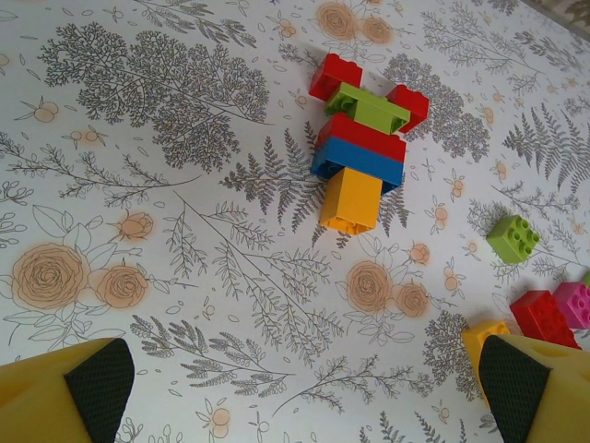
the loose green brick near <513, 237> depth (from camera) = 31cm
camera-to-spot at pixel <225, 204> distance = 26cm
distance from camera to the spot at pixel <433, 103> = 34cm
camera range to the spot at pixel <73, 147> = 23cm
